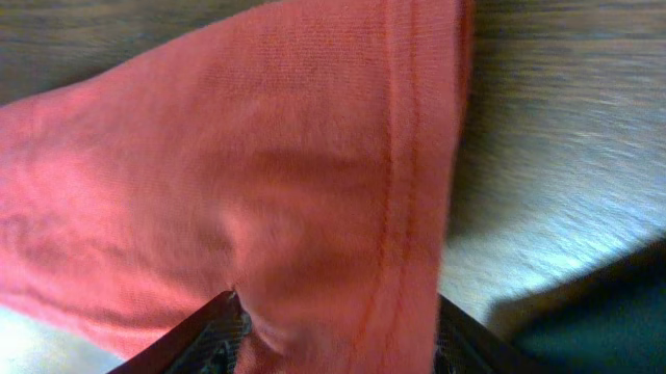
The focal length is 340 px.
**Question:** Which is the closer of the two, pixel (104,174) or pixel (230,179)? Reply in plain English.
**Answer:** pixel (230,179)

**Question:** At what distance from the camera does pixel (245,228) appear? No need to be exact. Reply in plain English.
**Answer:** About 120 mm from the camera.

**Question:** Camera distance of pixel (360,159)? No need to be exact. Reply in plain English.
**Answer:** Somewhere near 101 mm.

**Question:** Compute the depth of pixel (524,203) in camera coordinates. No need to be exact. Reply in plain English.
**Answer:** Looks like 91 mm.

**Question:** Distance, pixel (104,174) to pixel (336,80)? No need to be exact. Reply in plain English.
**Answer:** approx 119 mm

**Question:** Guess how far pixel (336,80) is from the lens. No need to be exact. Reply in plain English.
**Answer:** Pixel (336,80) sits about 98 mm away.

